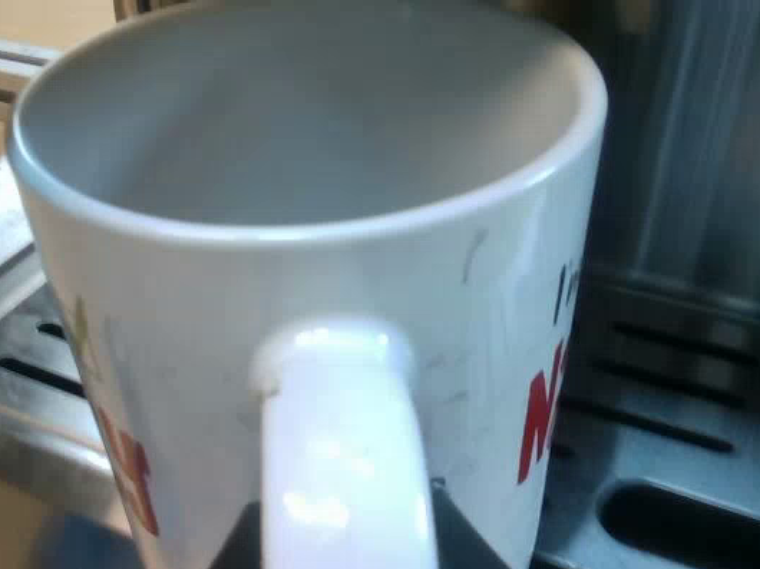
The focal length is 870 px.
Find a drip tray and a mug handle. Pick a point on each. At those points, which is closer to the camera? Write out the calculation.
Drip tray: at (656, 555), depth ≈ 17.8 cm
Mug handle: at (350, 555), depth ≈ 7.9 cm
Depths: 7.9 < 17.8
Answer: mug handle
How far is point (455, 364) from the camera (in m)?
0.112
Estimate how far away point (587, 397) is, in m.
0.210
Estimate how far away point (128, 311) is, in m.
0.104
